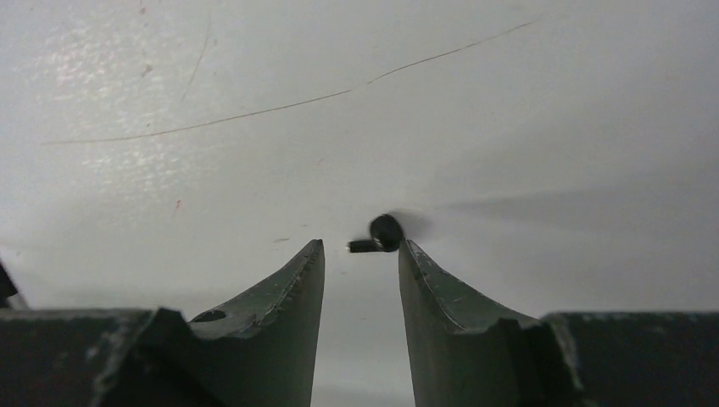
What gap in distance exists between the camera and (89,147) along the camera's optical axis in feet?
0.666

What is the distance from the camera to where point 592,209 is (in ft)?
0.495

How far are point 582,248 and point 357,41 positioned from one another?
0.130 metres

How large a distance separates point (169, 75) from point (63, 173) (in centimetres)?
10.6

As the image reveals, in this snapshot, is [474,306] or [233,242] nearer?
[474,306]

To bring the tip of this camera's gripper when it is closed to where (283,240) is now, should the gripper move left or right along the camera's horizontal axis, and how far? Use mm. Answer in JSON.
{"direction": "left", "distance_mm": 42}

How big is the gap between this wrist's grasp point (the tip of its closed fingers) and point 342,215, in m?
0.035

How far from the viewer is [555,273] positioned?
0.166 m

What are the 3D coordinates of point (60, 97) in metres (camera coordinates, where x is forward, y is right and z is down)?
(0.194, -0.162, -0.058)

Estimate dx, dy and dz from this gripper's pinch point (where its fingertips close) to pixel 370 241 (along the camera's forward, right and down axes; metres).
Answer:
(0.033, 0.004, 0.001)

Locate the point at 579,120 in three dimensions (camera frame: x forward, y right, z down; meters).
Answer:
(0.139, 0.083, -0.032)

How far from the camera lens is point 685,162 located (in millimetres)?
136

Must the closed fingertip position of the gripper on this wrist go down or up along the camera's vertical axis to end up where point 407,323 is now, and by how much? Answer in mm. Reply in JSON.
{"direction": "down", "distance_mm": 21}

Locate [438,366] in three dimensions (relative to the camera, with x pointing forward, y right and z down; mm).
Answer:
(71, 15, 32)

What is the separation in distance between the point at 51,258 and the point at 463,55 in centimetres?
29.5

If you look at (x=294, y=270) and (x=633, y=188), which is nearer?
(x=294, y=270)

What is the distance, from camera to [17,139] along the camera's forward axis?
0.214m

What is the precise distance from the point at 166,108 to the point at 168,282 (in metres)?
0.114

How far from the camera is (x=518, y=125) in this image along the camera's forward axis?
0.145 m

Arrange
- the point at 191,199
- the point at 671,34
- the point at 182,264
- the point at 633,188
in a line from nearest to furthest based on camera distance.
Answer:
1. the point at 671,34
2. the point at 633,188
3. the point at 191,199
4. the point at 182,264

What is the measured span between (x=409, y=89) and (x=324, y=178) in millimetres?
57

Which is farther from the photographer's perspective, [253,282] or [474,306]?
[253,282]

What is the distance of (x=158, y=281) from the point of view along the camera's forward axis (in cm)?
23.4

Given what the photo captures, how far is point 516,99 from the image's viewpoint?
0.141 metres

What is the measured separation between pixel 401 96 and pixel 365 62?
20 millimetres

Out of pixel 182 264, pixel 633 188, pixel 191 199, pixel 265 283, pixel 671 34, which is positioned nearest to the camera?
pixel 265 283

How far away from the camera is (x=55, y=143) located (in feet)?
0.682
